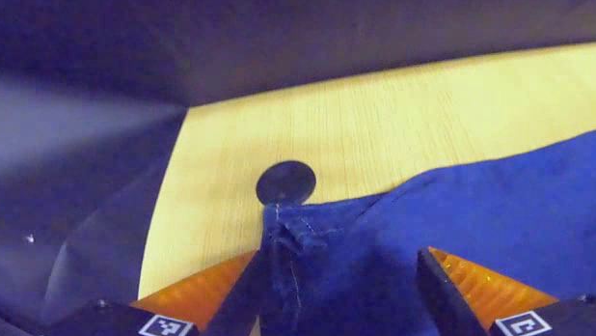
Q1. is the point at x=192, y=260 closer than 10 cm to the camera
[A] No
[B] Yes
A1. [A]

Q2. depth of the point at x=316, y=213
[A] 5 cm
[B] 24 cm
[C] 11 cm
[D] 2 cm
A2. [B]

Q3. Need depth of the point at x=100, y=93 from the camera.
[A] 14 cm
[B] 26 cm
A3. [B]

